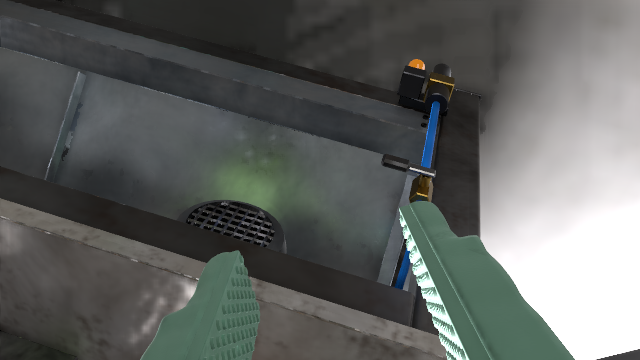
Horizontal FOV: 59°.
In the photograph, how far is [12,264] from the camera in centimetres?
67.3

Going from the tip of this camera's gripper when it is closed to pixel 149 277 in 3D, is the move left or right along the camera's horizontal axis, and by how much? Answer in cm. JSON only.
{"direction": "left", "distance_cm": 19.1}

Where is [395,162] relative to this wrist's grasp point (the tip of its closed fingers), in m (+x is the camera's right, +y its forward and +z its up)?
(0.098, 0.578, 0.050)

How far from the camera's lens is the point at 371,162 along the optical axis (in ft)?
3.85

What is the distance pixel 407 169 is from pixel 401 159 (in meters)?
0.02

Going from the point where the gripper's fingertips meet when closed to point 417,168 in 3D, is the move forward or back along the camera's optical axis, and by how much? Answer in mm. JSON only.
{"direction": "forward", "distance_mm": 579}

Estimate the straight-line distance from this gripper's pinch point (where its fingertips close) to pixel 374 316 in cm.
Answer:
45.3

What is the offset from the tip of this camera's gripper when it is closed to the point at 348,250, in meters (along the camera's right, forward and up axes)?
(0.056, 0.983, -0.118)

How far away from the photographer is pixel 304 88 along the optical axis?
1.14 meters

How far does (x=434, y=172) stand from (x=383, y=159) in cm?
7.0

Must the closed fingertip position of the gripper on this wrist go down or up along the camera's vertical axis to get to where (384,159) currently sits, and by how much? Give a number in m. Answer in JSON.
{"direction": "up", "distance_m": 0.054}

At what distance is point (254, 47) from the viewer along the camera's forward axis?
1.36 metres

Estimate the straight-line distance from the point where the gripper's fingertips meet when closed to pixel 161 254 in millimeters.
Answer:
491

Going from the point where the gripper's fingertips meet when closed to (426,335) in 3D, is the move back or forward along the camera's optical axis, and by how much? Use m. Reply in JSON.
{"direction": "forward", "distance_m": 0.423}

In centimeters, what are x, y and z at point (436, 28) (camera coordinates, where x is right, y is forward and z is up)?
(25.4, 124.2, 33.0)

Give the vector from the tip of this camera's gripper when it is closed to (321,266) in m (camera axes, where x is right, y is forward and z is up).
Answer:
(-0.001, 0.501, -0.077)

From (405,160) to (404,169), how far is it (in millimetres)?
16

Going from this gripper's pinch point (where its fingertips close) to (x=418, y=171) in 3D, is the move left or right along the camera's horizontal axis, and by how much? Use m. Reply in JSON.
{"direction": "right", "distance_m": 0.129}

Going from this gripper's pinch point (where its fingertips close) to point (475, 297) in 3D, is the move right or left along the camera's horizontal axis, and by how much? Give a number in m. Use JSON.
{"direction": "right", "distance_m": 0.028}

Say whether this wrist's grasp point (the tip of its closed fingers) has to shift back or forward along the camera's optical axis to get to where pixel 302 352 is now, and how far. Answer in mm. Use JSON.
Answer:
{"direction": "forward", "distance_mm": 445}
